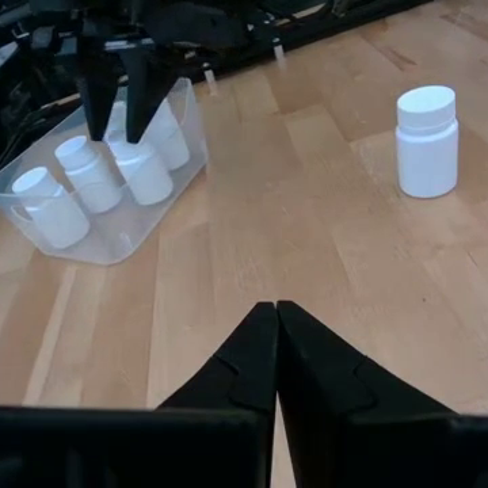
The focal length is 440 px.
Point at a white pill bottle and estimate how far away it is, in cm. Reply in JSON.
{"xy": [426, 133], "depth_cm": 29.1}
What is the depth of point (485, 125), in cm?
36.5
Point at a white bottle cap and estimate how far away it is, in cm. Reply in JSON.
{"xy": [426, 103], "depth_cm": 28.8}
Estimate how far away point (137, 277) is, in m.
0.36
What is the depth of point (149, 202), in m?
0.40
